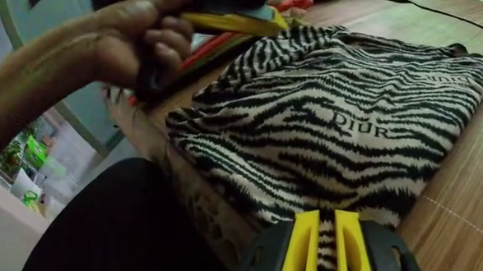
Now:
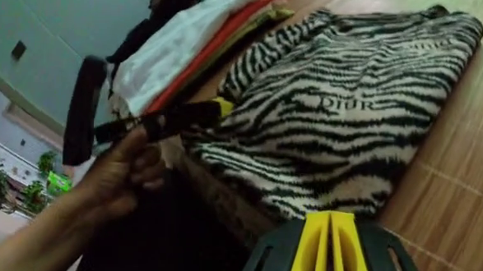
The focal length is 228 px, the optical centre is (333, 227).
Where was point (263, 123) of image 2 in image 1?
[265, 124]
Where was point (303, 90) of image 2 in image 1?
[315, 100]
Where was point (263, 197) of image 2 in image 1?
[259, 211]
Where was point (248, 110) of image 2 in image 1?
[249, 106]
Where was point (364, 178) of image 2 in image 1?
[371, 210]
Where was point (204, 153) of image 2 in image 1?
[189, 143]
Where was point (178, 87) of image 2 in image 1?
[178, 73]
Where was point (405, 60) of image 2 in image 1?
[422, 90]
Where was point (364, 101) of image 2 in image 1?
[379, 127]
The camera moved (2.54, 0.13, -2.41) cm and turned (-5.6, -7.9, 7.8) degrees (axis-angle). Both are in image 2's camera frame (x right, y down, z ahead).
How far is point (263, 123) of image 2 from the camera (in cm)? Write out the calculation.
In image 1: (265, 124)
Lens distortion: too large to triangulate
Estimated depth ≈ 24.1 cm
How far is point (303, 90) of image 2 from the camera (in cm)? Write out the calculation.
In image 1: (315, 100)
Lens distortion: too large to triangulate
Estimated depth ≈ 23.2 cm
